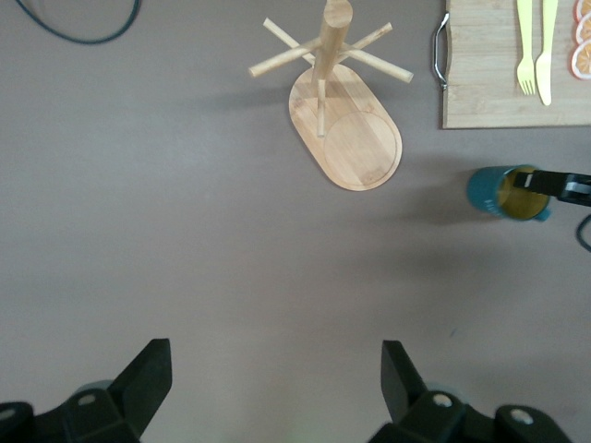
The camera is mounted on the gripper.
Could you check if the spot at pixel (524,193) is closer to the camera than 22 cm? No
What is the depth value of the spot at pixel (12,329)? (Unit: cm) Round it. Approx. 63 cm
What's the z-distance of the spot at pixel (290,391) from the camera? (Unit: cm) Round it. Approx. 66 cm
What's the depth of the spot at pixel (3,275) in this frame? (Unit: cm) Round it. Approx. 62 cm
